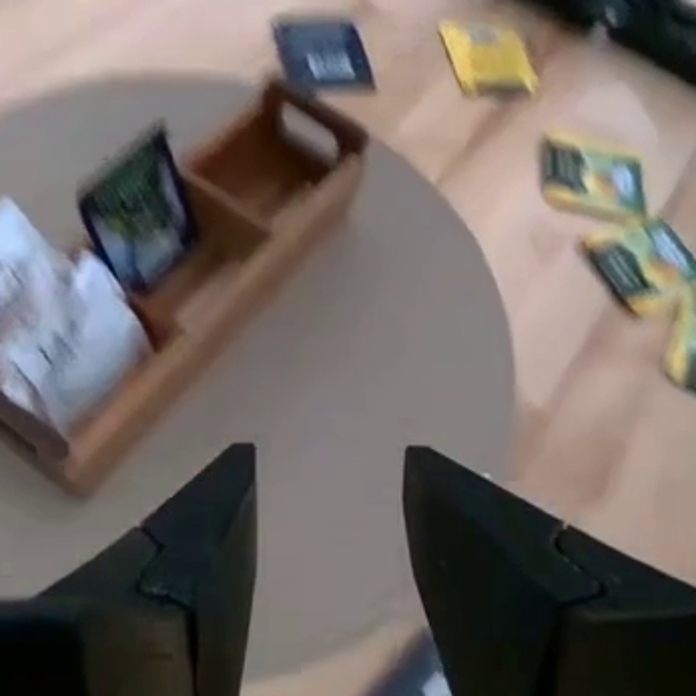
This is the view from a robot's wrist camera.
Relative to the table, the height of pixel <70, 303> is 7.9cm.
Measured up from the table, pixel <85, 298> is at 7.5cm.
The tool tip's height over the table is 21.7cm.
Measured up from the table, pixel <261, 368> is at 0.0cm.
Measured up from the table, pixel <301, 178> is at 1.5cm.
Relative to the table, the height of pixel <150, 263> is 2.8cm.
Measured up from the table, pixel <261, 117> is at 4.3cm.
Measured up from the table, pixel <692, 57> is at 2.0cm.
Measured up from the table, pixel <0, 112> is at 0.0cm.
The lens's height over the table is 32.1cm.
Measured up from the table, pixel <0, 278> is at 7.6cm.
